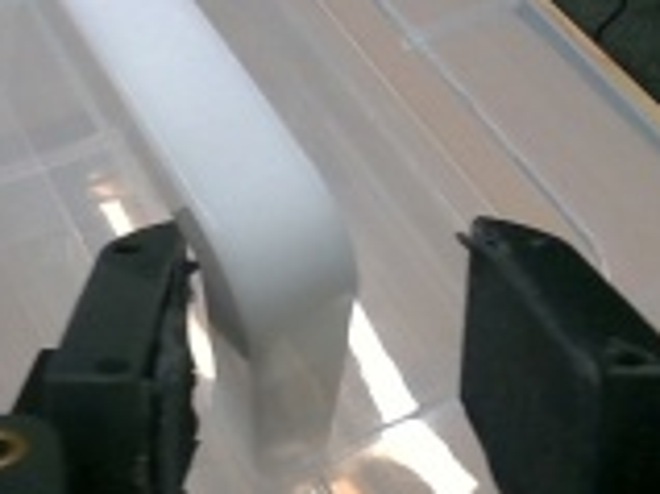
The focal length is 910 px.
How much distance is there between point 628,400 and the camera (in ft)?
0.245

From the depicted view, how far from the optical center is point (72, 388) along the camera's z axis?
7.1 cm

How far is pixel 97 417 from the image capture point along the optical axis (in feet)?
0.235

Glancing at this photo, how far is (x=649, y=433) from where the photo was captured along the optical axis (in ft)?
0.249
